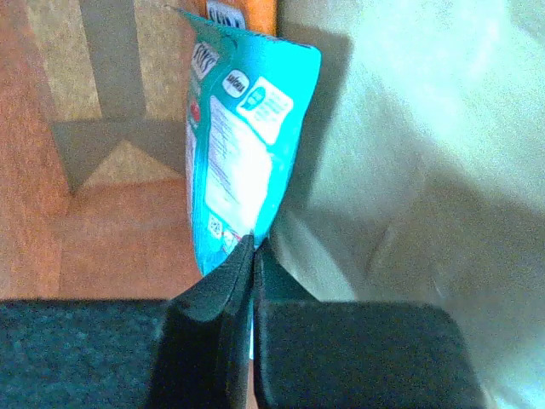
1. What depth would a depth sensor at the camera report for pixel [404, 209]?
The camera sees pixel [404, 209] at a depth of 3.6 inches.
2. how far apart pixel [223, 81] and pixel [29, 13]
The segment joining pixel [223, 81] and pixel [29, 13] has a length of 6.9 inches.
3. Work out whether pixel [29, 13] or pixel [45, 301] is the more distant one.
Of pixel [29, 13] and pixel [45, 301], the one with the larger depth is pixel [29, 13].
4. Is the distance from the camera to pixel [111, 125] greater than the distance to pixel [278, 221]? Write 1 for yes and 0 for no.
1
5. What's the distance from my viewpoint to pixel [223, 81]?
Looking through the camera, pixel [223, 81] is about 5.1 inches away.
